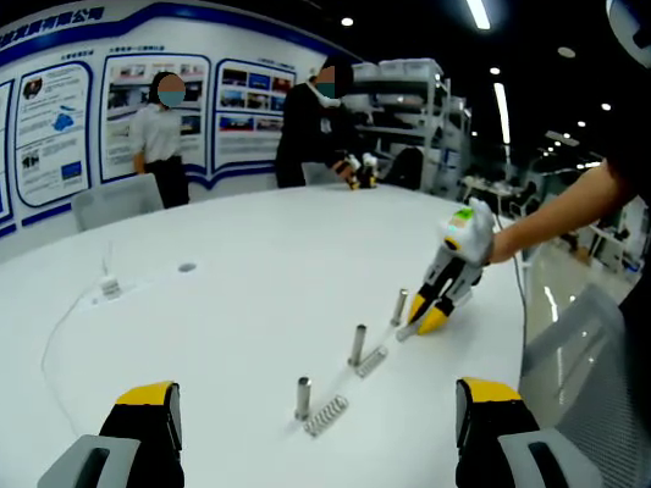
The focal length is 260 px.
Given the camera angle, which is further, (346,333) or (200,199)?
(200,199)

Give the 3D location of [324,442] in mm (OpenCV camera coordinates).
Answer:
(1, 183, 189)

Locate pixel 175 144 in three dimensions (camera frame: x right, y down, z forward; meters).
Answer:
(-1.053, -0.734, 1.525)

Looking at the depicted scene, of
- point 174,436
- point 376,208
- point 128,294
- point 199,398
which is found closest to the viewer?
point 174,436

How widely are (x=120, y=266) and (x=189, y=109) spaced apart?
1871 millimetres

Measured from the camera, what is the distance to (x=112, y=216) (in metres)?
0.752

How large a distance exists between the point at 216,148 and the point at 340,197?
147.6 centimetres

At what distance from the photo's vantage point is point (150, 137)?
4.432 feet

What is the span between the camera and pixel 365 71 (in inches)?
88.73

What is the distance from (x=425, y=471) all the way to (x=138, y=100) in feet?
7.675

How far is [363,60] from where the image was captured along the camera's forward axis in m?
3.050

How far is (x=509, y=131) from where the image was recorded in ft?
10.155

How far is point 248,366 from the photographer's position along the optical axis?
27.0 cm

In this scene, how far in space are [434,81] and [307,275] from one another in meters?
2.213

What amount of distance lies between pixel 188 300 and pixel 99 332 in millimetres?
166

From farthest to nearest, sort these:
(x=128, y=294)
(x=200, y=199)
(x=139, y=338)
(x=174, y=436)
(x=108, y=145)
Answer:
(x=200, y=199) → (x=108, y=145) → (x=128, y=294) → (x=139, y=338) → (x=174, y=436)

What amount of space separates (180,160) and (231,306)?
1700mm

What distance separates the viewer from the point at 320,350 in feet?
1.012

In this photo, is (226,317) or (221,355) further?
(226,317)

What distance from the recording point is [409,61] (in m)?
1.926

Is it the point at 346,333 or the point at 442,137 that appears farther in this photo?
the point at 442,137

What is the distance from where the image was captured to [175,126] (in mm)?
1480

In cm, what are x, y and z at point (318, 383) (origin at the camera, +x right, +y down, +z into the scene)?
(-0.7, 15.5, 25.8)
